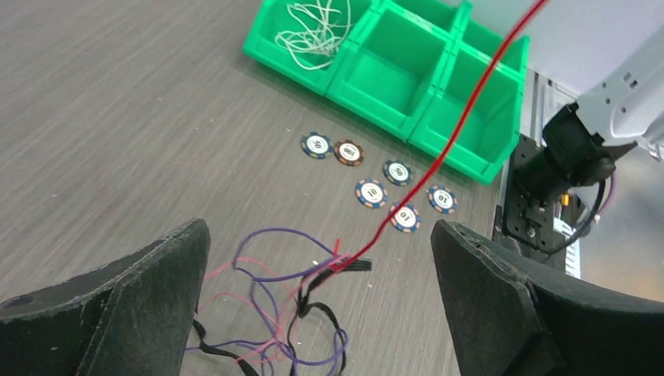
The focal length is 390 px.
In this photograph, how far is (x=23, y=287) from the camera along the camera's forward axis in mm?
317

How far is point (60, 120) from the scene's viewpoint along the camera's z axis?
0.403 meters

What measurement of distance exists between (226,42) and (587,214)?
1.894ft

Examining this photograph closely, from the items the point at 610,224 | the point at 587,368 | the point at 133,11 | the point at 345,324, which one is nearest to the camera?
the point at 587,368

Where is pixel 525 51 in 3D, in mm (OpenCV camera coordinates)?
(313, -221, 622)

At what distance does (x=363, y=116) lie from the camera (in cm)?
50.2

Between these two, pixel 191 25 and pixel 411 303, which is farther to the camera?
pixel 191 25

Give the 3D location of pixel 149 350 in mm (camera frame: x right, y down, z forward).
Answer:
(-45, 40, 97)

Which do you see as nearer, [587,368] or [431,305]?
[587,368]

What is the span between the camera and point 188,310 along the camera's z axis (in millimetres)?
125

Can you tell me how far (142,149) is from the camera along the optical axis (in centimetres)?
41.4

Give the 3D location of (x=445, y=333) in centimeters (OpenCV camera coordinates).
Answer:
(11.8, 15.2, 40.8)

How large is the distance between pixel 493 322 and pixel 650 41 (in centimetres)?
41.7

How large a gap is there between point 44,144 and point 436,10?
2.062 ft

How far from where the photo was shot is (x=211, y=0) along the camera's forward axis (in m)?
0.576

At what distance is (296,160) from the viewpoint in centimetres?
46.8

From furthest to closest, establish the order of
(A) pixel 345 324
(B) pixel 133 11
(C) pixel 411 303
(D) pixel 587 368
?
(B) pixel 133 11 → (C) pixel 411 303 → (A) pixel 345 324 → (D) pixel 587 368

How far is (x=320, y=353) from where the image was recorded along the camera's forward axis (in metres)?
0.361

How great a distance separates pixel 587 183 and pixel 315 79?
36.0 centimetres

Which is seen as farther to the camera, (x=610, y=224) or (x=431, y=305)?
(x=610, y=224)

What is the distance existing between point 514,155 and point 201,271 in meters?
0.551

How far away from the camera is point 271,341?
1.160ft

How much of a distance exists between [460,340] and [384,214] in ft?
1.135
